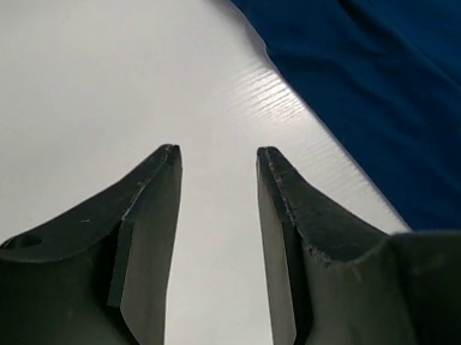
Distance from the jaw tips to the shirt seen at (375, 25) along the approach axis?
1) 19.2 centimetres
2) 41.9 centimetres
1

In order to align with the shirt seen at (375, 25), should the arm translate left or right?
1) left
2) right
2

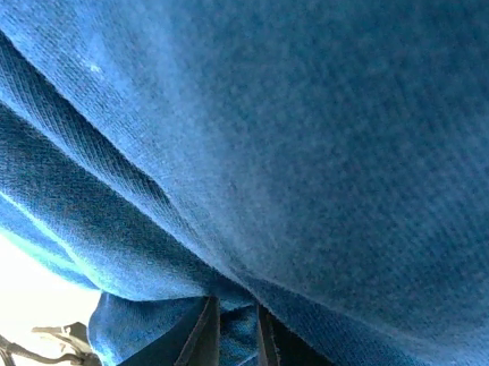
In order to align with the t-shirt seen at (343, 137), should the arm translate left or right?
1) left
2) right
2

